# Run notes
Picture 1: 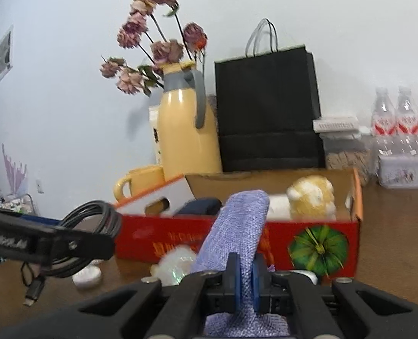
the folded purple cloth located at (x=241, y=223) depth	14.3 cm
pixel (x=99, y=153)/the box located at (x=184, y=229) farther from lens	Pixel (x=99, y=153)
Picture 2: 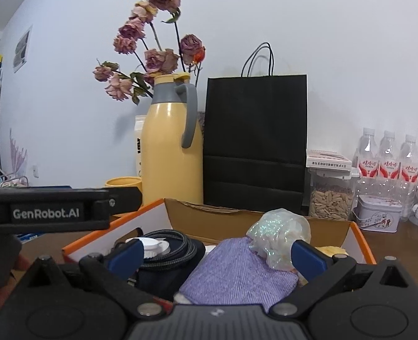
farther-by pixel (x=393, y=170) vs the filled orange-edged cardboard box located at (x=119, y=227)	13.2 cm
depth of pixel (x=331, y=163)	41.7 cm
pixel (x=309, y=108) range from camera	55.8 cm
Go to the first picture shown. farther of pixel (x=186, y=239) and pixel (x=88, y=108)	Pixel (x=88, y=108)
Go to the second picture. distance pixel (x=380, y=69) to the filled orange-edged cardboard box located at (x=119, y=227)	69.2 cm
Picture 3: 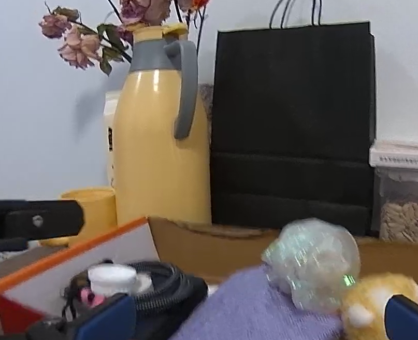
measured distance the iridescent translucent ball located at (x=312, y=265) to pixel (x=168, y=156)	30.1 cm
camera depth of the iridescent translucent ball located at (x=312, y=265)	23.7 cm
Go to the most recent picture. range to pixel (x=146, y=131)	50.1 cm
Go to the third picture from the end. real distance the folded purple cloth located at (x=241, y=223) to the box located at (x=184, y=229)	17.8 cm
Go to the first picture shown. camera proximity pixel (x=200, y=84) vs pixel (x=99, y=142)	Pixel (x=200, y=84)
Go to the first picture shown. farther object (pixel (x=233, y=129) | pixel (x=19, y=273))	Pixel (x=233, y=129)
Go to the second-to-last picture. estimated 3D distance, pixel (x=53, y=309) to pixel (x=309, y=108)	63.2 cm
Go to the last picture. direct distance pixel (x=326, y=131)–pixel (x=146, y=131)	25.1 cm
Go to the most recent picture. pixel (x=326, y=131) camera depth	53.0 cm
